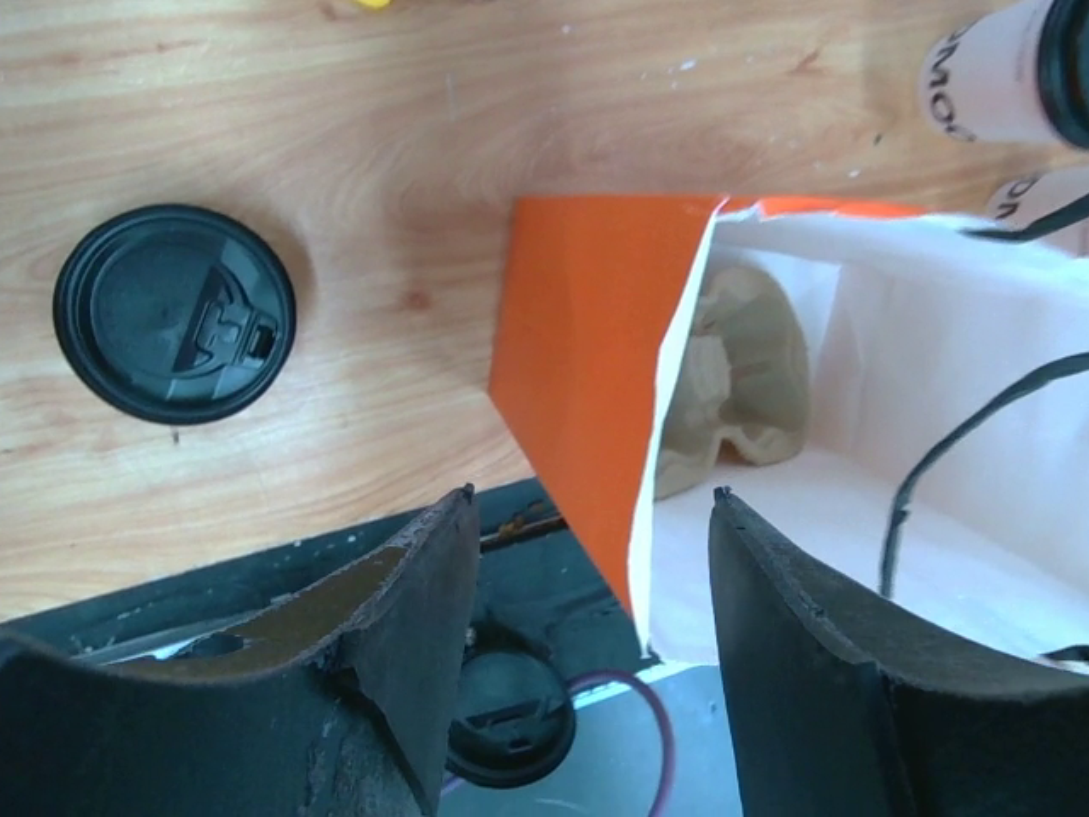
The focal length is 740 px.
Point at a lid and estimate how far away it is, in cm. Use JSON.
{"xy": [174, 288], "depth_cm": 31.6}
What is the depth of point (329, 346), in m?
0.386
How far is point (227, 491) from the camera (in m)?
0.389
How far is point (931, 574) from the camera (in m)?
0.301
